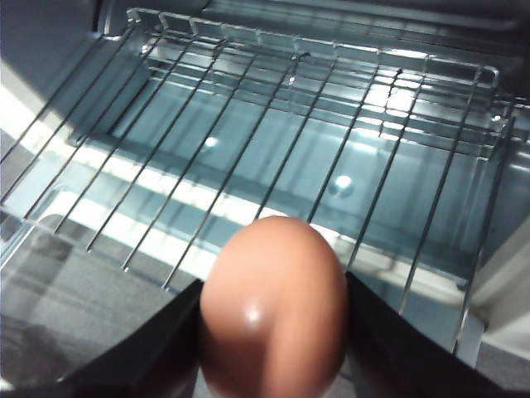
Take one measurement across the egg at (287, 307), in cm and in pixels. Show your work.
Real size ≈ 3.7 cm
Edge pixels: (200, 307), (346, 307)
Apparent size = 346 - 200 = 146 px
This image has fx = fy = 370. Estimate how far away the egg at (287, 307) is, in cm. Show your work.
Depth = focal length * real size / apparent size = 370 * 3.7 / 146 = 9.4 cm
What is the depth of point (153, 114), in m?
0.297
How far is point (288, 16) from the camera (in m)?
0.278
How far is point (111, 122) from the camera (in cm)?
28.8
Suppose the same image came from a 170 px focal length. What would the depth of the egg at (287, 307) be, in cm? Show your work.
Depth = focal length * real size / apparent size = 170 * 3.7 / 146 = 4.3 cm
